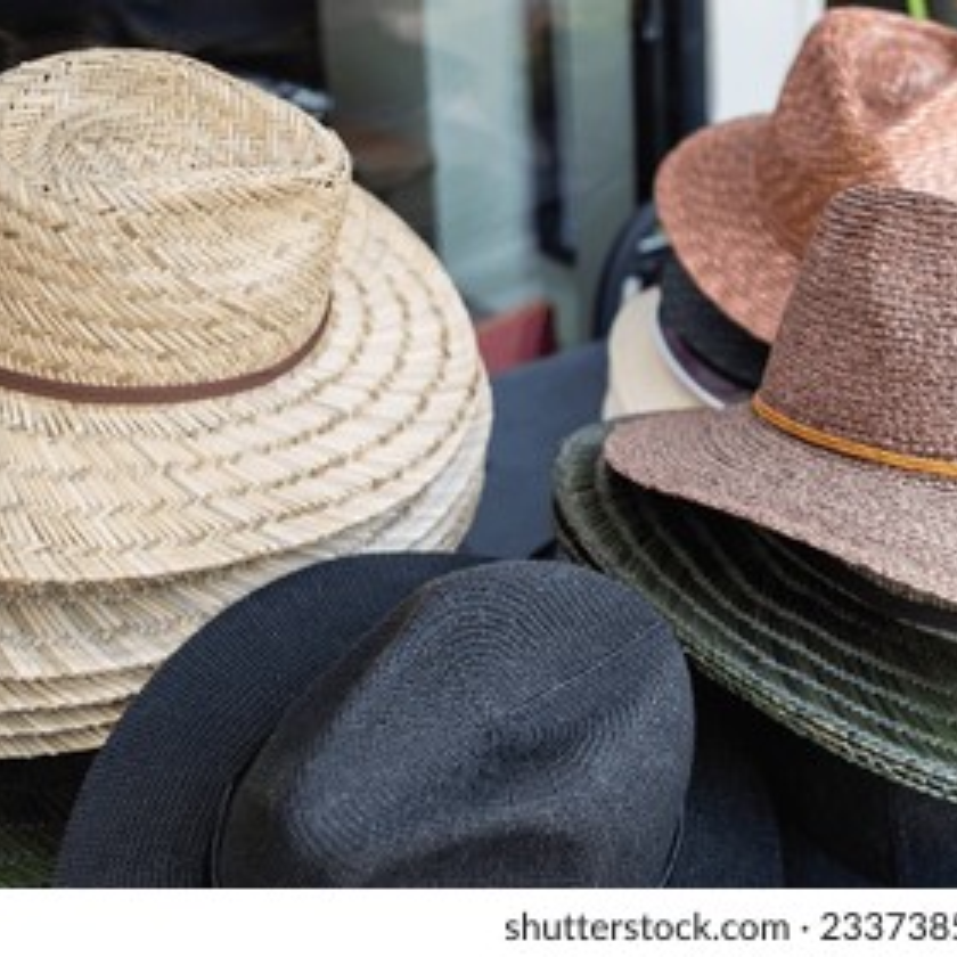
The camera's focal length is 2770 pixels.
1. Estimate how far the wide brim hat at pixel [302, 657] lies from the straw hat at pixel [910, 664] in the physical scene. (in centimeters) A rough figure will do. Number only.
33
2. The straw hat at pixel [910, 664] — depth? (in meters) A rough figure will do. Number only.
1.49
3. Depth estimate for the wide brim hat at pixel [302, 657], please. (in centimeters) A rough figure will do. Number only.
140
